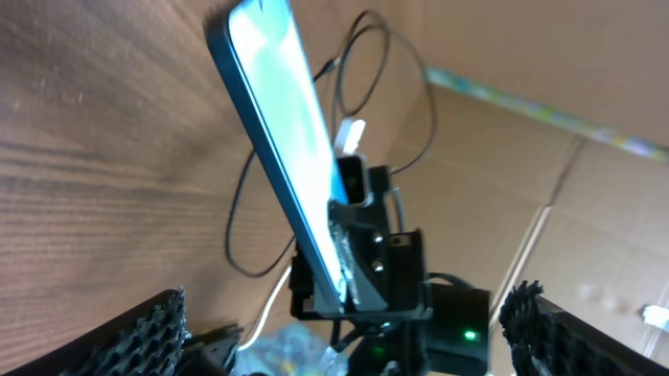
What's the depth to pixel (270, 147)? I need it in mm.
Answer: roughly 128 millimetres
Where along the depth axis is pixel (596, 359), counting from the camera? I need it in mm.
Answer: roughly 62 millimetres
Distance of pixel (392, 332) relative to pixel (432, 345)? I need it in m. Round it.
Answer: roughly 0.03 metres
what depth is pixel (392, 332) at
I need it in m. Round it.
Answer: roughly 0.29 metres
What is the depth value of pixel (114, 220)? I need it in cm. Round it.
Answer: roughly 29 centimetres
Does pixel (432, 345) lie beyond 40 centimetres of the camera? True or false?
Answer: false
